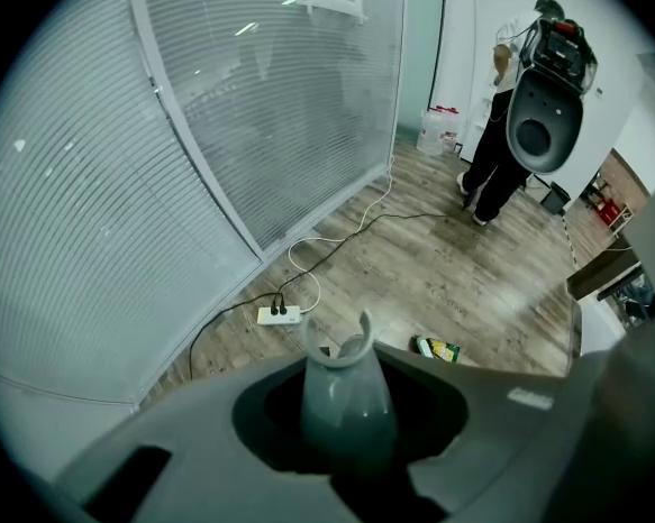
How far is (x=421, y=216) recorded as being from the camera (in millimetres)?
1103

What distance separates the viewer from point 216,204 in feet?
2.061

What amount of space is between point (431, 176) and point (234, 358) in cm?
206.3

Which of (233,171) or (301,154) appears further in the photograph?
(301,154)

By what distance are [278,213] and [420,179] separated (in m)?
1.306

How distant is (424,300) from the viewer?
784 mm

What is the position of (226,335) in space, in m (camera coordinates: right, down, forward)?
(-0.546, 0.389, 0.802)

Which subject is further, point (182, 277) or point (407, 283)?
point (407, 283)

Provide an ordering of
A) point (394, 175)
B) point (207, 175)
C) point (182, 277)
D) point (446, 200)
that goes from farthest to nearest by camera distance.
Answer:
point (394, 175) → point (446, 200) → point (182, 277) → point (207, 175)

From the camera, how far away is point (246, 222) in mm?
788

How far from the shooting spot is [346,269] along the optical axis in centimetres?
93.5

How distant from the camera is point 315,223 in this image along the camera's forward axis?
113.9 cm

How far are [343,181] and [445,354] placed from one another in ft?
3.975

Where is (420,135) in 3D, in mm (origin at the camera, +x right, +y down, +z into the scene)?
(1065, -1501, 1566)

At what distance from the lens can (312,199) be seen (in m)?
1.043

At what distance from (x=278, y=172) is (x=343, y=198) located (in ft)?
1.953

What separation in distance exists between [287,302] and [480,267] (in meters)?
1.180

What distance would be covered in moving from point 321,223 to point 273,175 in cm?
48.1

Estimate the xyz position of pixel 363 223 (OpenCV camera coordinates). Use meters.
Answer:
(0.239, -0.254, 1.107)

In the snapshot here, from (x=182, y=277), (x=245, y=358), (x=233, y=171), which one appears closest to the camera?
(x=233, y=171)

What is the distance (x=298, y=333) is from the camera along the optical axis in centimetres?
77.5

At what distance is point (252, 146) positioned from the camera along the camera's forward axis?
588 millimetres

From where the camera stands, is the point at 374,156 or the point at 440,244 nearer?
the point at 440,244
